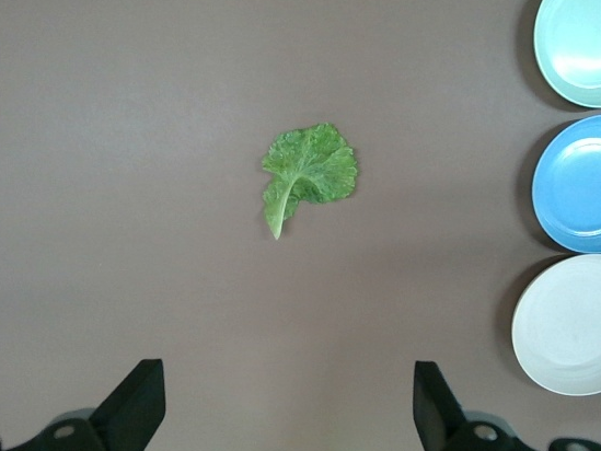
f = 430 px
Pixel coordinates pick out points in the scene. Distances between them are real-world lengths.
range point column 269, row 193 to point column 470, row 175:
292 millimeters.
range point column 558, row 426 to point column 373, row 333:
351 millimeters.
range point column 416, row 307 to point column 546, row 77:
372 millimeters.
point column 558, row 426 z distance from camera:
675 millimeters.
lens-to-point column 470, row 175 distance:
608 millimeters.
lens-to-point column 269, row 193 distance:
612 millimeters.
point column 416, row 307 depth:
644 millimeters.
